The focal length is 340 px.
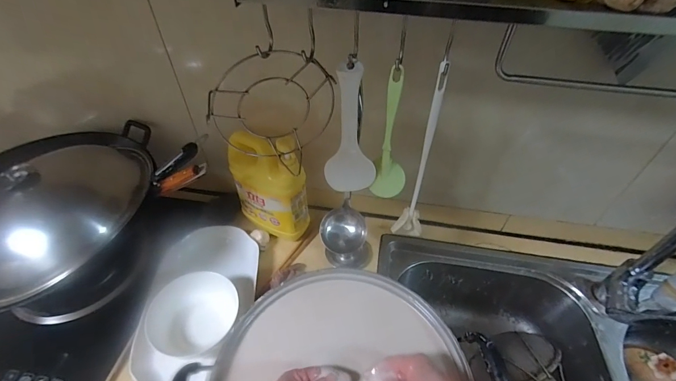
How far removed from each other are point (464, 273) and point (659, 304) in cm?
37.0

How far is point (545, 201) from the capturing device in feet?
2.146

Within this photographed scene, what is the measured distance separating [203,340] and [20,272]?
27.9cm

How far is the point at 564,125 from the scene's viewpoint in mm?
549

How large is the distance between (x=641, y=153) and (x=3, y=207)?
0.980 m

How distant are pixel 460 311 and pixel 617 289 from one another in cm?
29.7

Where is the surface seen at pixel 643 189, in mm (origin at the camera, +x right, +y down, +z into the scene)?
(530, -2, 586)

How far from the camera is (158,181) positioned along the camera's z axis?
553 millimetres

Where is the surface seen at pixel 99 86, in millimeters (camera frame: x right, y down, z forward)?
(-485, -210, 686)

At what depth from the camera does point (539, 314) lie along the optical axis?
28.32 inches

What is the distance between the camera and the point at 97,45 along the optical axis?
1.987 feet

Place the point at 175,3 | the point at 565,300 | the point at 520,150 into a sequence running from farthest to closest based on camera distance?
1. the point at 565,300
2. the point at 520,150
3. the point at 175,3

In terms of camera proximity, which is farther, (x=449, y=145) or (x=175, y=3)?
(x=449, y=145)

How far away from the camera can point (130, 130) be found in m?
0.676

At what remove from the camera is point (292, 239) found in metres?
0.710

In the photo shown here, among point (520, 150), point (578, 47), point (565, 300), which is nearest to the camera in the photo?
point (578, 47)

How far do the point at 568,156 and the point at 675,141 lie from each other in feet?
0.436

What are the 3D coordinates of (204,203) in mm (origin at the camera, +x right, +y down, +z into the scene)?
(-299, 30, 756)

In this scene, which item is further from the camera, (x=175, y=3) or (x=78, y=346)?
(x=78, y=346)

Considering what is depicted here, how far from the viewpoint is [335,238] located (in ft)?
1.698

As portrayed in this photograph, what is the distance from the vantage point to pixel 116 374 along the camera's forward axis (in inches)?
21.14

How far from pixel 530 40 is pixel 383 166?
0.828ft

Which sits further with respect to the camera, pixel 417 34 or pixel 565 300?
pixel 565 300
